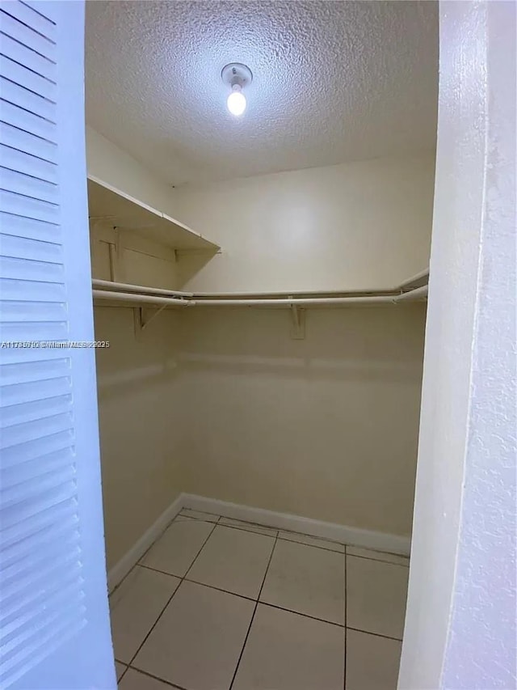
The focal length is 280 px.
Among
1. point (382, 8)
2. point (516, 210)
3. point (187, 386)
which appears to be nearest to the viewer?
point (516, 210)

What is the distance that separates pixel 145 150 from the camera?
151 cm

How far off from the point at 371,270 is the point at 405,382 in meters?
0.69

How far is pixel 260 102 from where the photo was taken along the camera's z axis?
3.85 feet

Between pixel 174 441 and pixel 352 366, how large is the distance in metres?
1.36

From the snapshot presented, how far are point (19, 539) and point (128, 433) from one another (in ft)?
4.15

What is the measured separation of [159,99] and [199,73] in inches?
9.1

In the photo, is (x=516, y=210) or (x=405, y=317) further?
(x=405, y=317)

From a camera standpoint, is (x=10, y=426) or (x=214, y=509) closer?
(x=10, y=426)

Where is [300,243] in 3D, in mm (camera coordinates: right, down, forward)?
(265, -631, 1755)

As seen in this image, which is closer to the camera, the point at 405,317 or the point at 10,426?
the point at 10,426

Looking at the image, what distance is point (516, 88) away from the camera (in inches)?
12.4

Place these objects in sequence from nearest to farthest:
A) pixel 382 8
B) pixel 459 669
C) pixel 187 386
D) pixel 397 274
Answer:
pixel 459 669
pixel 382 8
pixel 397 274
pixel 187 386

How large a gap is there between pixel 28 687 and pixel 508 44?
1134mm

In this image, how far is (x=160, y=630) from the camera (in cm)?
131

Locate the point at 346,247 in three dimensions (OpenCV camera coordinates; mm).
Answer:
(532, -583, 1688)

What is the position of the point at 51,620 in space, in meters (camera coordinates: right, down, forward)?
(-0.36, 0.48, 0.49)

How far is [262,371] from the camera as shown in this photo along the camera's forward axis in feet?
6.24

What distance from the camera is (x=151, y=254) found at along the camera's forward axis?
5.79ft

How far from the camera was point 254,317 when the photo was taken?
1888 mm

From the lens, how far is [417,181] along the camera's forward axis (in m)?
1.55

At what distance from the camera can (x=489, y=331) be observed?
34 centimetres

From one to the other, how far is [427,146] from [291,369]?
1446mm
